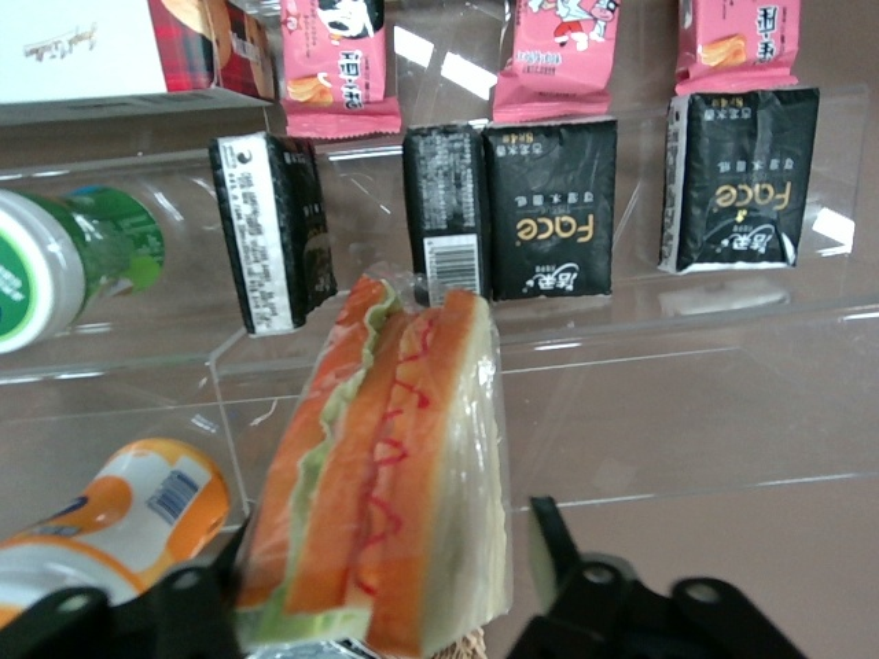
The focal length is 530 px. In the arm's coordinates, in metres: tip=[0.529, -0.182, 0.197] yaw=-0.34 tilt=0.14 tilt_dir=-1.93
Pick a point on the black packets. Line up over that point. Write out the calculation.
Black packets: at (550, 206)
Going straight down, the gripper lands at: (432, 333)
Error right in the image: about 0.054 m
Error up in the image: about 0.083 m
Image right, in the arm's axes = (cos(yaw), sin(yaw)) = (cos(-0.34), sin(-0.34)) = (0.943, -0.333)
Image up, in the arm's axes = (-sin(yaw), cos(yaw)) = (0.333, 0.943)
Move = error right * image right + error up * image up = 0.054 * (0.943, -0.333) + 0.083 * (0.333, 0.943) = (0.079, 0.060) m
Target = tip + move = (0.529, -0.182) + (0.079, 0.060) = (0.608, -0.122) m
Distance to move = sqrt(0.079^2 + 0.060^2) = 0.099 m
Lined up before moving (within 0.02 m)? 0.099 >= 0.02, so no
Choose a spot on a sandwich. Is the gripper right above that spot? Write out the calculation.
Sandwich: at (378, 474)
Going straight down, the gripper lands at: (432, 333)
Error right in the image: about -0.006 m
Error up in the image: about 0.023 m (measured parallel to the ground, though from here the point appears below the landing spot)
Image right, in the arm's axes = (cos(yaw), sin(yaw)) = (cos(-0.34), sin(-0.34)) = (0.943, -0.333)
Image up, in the arm's axes = (-sin(yaw), cos(yaw)) = (0.333, 0.943)
Move = error right * image right + error up * image up = -0.006 * (0.943, -0.333) + 0.023 * (0.333, 0.943) = (0.002, 0.024) m
Target = tip + move = (0.529, -0.182) + (0.002, 0.024) = (0.531, -0.158) m
Distance to move = sqrt(0.002^2 + 0.024^2) = 0.024 m
Lined up (within 0.02 m)? 0.024 >= 0.02, so no
